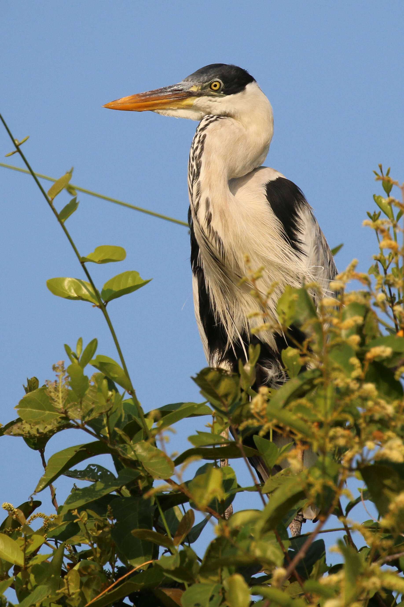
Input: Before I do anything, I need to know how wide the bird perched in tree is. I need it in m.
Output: The estimated width of the bird perched in tree is 0.18 metres.
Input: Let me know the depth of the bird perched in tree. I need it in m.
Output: The scene depth at the bird perched in tree is 1.35 metres.
